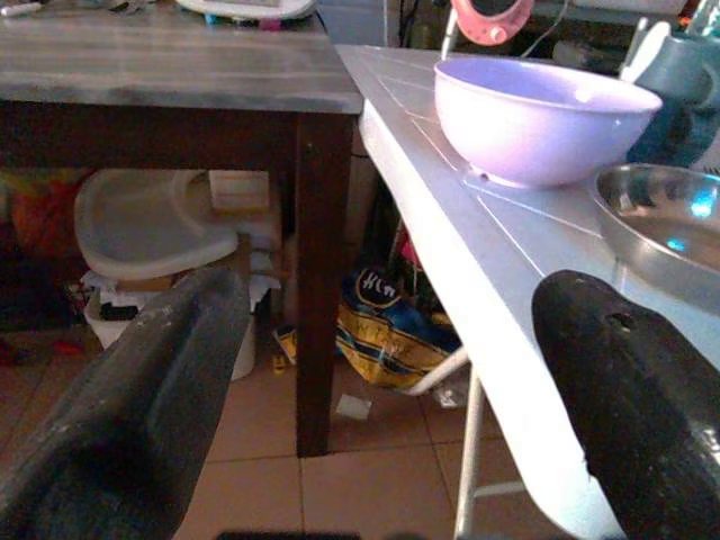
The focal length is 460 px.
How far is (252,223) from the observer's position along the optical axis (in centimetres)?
100.5

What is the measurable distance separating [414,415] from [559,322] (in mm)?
933

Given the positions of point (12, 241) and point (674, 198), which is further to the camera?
point (12, 241)

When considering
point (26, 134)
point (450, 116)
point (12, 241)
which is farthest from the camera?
point (12, 241)

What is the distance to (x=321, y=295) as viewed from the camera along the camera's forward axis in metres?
0.64

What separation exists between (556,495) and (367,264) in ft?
2.88

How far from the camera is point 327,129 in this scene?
49.1 cm

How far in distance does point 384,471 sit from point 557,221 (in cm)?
72.9

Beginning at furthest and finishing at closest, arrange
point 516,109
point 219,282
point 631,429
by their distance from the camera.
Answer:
point 516,109 → point 219,282 → point 631,429

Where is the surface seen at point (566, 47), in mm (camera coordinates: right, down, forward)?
(321, -356, 731)

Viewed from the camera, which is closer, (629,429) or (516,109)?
(629,429)

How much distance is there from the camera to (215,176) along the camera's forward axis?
0.98 metres

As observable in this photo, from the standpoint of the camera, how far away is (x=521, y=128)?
0.27 metres

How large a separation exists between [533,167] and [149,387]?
0.27m

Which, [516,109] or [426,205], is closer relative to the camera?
[516,109]

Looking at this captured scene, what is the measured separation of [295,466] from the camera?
85.9cm

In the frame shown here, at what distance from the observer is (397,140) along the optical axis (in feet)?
1.26

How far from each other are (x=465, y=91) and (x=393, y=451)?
78.4 cm

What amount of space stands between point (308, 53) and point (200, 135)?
0.24 meters

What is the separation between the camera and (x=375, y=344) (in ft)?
2.95

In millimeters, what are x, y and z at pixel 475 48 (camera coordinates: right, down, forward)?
(187, -378, 781)

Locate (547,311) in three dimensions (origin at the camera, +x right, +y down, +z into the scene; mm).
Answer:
(38, 9, 97)

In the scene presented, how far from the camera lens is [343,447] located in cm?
90.1
